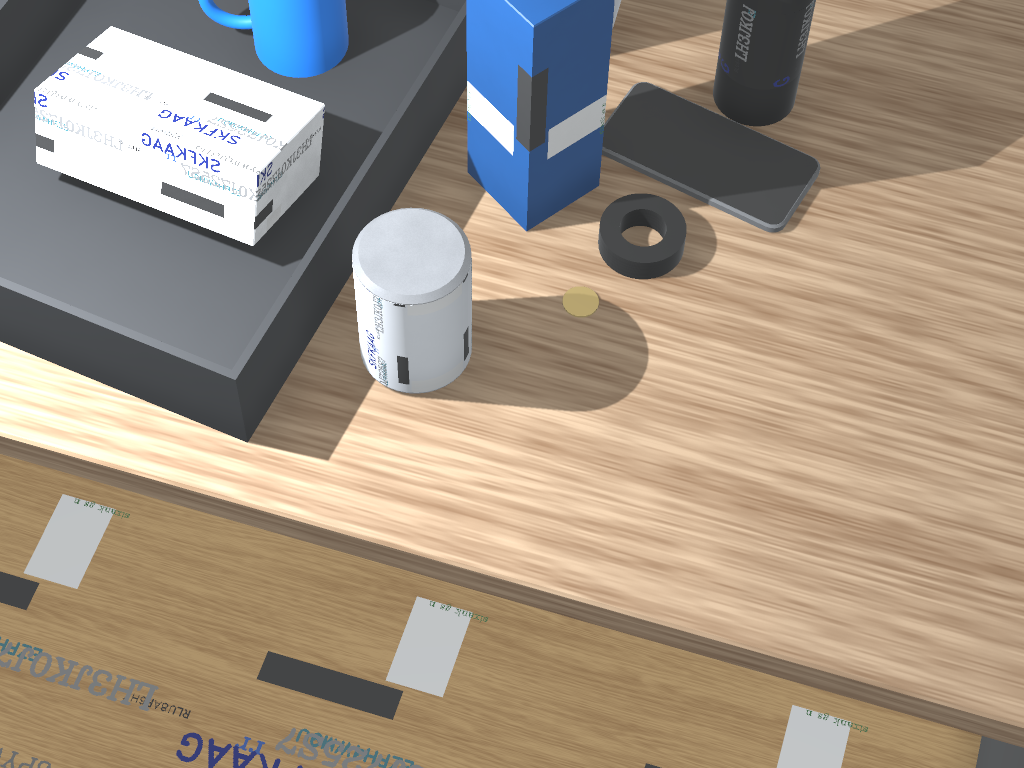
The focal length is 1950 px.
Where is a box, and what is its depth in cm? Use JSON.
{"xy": [179, 134], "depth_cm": 128.5}
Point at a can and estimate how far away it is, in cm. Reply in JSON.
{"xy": [413, 299], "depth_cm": 118.9}
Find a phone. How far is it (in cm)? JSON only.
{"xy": [709, 156], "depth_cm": 138.1}
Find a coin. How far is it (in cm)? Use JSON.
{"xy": [580, 301], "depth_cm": 132.0}
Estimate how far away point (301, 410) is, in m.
1.27
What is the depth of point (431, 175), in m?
1.38
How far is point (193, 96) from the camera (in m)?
1.32
